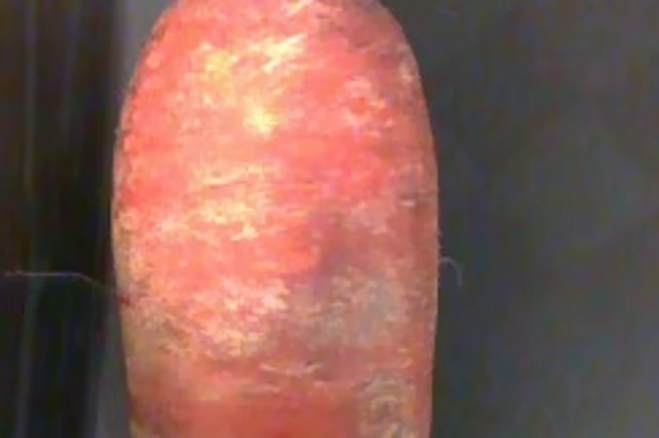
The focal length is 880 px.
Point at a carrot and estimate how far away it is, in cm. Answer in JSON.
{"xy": [274, 160], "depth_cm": 6.7}
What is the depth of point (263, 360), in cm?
6.9
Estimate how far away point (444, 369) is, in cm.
9.0
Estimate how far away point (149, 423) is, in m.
0.074
